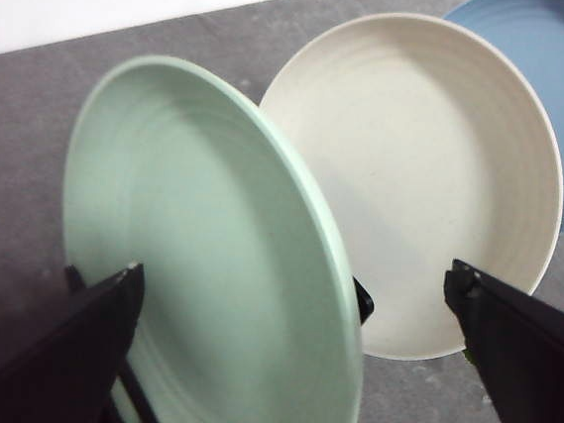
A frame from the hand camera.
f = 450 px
How close are the fingertips to the blue plate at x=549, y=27, distance-wise? (Unit: inches) A rough figure will do.
Answer:
13 inches
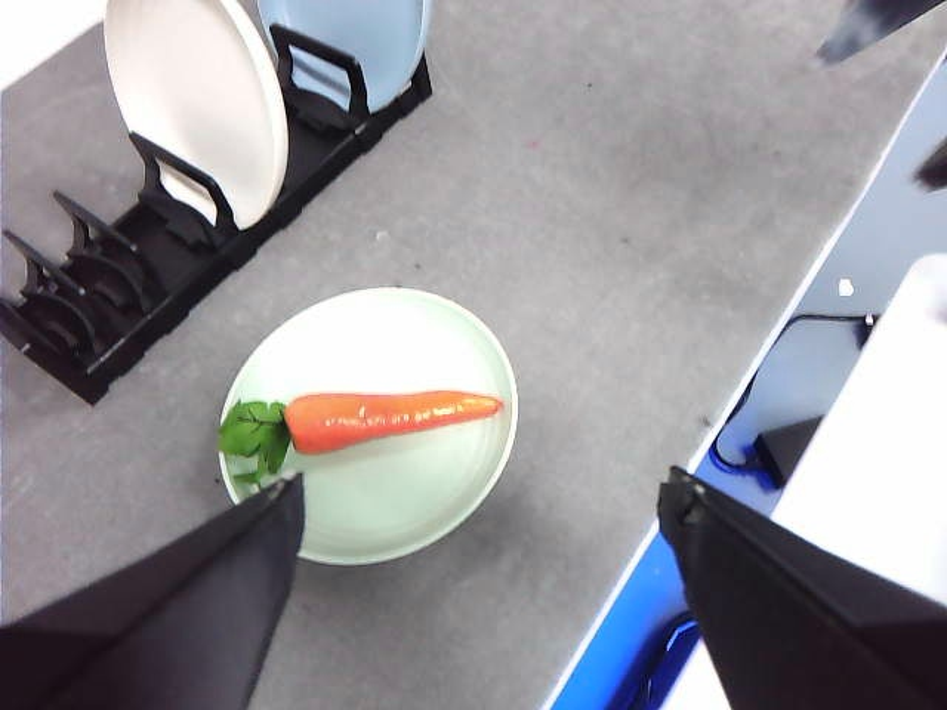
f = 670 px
How close are the fingertips to the plate at x=382, y=496, distance-wise? (Unit: inches) A rough figure will do.
Answer:
13 inches
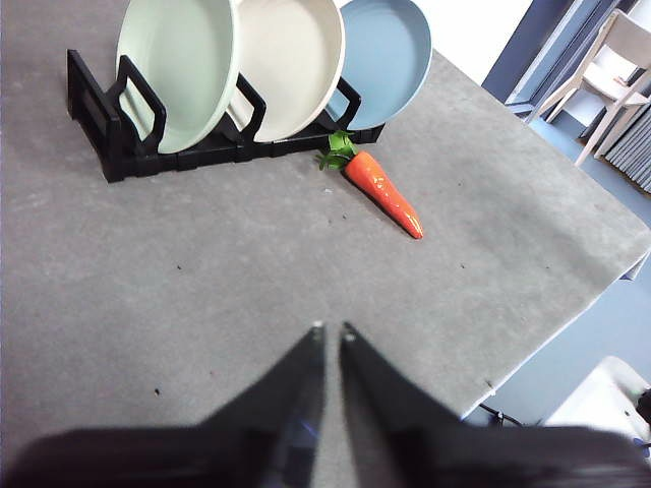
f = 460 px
How close are the fingertips to the rack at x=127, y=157, distance-wise? (Unit: inches) A rough figure will do.
Answer:
16 inches
